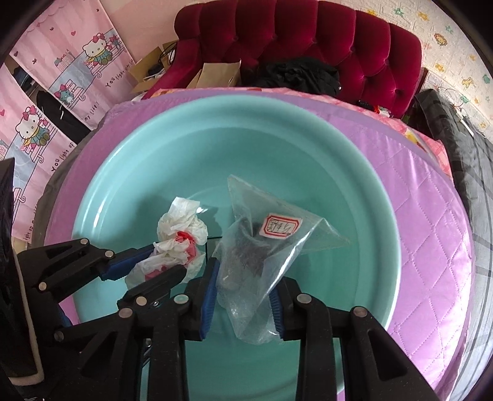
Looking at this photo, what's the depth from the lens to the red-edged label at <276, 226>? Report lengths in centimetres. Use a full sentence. The distance between the lens and the red-edged label at <276, 226> is 9.7 centimetres.
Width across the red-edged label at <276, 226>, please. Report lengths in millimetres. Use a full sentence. The span of the red-edged label at <276, 226> from edge to edge is 12 millimetres.
